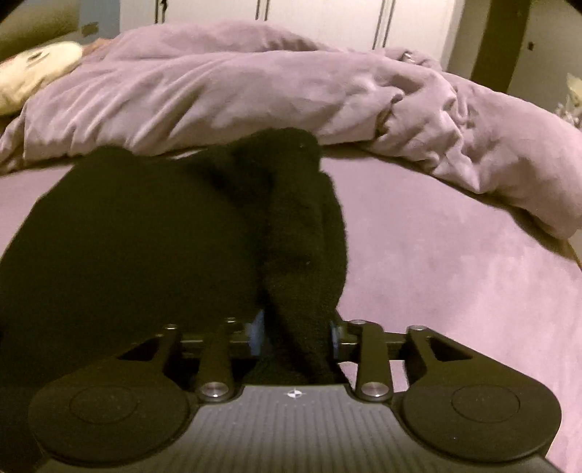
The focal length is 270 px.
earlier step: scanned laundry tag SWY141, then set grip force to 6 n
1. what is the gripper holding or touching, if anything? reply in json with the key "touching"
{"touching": "black garment"}
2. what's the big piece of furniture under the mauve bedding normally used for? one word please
sleeping
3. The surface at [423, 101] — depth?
32 centimeters
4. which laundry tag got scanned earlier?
the laundry tag scanned earlier was SWY141.
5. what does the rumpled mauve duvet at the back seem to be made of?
it seems to be made of soft fabric.
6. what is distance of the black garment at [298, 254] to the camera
13 centimeters
